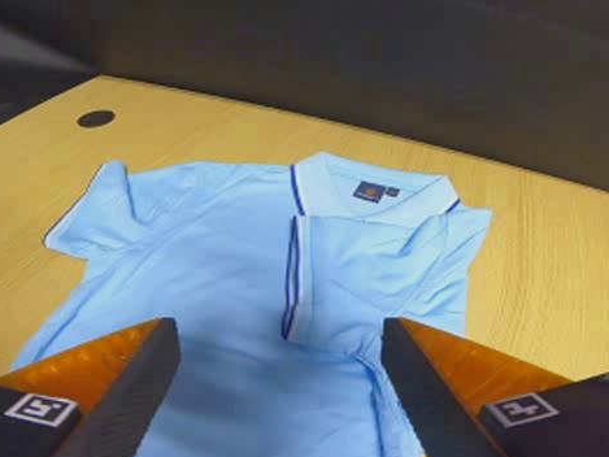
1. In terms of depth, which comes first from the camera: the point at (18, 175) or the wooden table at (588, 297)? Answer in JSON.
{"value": "wooden table at (588, 297)"}
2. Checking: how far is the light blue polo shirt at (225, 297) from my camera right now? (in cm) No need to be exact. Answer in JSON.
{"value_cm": 32}
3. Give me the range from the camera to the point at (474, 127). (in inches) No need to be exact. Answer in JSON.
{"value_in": 17}
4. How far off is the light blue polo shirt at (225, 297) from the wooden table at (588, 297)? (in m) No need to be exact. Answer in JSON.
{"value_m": 0.34}
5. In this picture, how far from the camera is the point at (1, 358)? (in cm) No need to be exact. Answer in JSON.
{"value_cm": 25}
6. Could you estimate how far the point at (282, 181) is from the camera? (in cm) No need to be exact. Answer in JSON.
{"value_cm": 42}
